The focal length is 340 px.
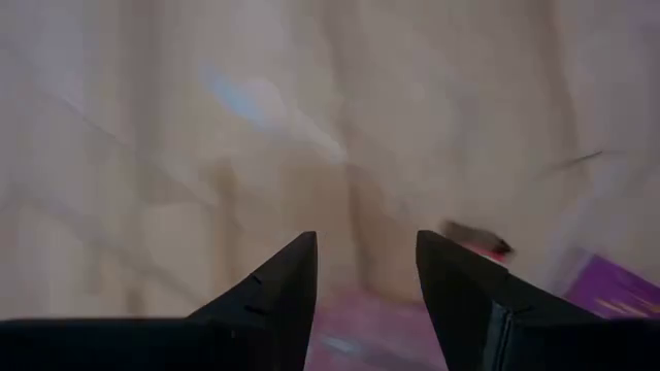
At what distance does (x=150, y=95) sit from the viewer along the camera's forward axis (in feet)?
0.719

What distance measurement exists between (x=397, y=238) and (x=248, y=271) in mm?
92

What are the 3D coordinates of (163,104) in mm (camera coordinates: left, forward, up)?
(111, 218, 55)

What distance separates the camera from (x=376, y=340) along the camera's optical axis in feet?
0.627

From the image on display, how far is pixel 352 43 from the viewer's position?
0.691 feet

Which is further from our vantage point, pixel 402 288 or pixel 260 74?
pixel 260 74

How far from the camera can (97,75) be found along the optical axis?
224 mm

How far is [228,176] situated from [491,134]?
0.531 feet

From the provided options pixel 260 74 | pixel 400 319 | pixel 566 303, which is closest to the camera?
pixel 566 303

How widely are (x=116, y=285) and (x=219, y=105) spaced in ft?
0.432

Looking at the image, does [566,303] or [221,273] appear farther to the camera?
[221,273]

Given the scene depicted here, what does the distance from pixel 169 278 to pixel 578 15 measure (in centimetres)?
29.7

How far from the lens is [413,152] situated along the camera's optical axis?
201 millimetres

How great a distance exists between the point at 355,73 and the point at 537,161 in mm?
120

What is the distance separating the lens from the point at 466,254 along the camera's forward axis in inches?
3.35

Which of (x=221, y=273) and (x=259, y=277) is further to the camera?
(x=221, y=273)

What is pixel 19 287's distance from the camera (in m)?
0.215

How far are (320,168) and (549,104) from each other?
141mm

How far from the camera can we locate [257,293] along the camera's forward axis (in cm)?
6.6

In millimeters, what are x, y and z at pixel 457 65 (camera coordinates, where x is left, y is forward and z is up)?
(-76, 203, 76)

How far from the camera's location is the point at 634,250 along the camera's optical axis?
0.185 metres

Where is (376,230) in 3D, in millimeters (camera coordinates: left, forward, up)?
(-26, 198, -24)

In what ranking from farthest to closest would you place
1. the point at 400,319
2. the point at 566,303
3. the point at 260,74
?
1. the point at 260,74
2. the point at 400,319
3. the point at 566,303
